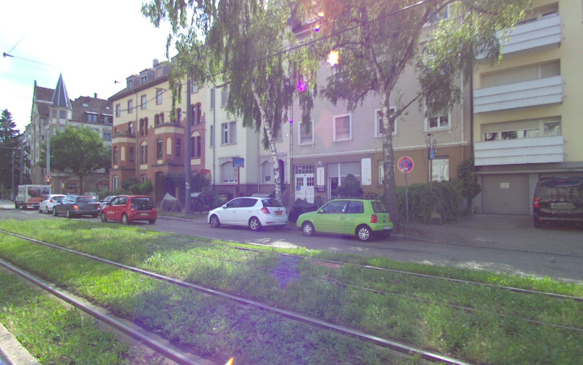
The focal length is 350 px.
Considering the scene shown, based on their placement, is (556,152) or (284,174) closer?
(556,152)

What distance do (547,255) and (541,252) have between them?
933mm

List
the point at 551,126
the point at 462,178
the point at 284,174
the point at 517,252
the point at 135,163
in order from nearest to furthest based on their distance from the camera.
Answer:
1. the point at 517,252
2. the point at 462,178
3. the point at 551,126
4. the point at 284,174
5. the point at 135,163

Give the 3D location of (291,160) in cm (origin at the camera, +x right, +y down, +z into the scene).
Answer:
(-3, -170, 2856)

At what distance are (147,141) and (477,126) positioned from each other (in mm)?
36218

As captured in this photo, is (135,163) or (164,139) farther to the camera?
(135,163)

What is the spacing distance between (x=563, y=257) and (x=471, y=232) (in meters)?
4.16

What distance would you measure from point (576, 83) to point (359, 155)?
1175 centimetres

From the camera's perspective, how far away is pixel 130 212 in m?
16.6

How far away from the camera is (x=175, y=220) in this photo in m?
21.7

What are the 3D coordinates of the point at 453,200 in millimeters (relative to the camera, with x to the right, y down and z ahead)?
(7558, 813, 17065)

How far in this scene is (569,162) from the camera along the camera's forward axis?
714 inches

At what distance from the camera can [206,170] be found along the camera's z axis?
35.4 metres

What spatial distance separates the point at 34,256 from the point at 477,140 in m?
21.2

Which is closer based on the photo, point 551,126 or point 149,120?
point 551,126

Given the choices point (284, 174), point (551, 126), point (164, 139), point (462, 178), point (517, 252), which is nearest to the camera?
point (517, 252)

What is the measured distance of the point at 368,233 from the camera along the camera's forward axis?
11.9 m

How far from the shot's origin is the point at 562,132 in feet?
61.9

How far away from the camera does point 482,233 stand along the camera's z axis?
44.3 ft

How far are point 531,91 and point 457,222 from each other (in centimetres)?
771

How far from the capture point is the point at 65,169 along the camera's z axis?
61746 mm

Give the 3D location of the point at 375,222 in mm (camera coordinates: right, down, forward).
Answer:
(2771, 1301, 11881)

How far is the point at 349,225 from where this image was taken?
1226cm
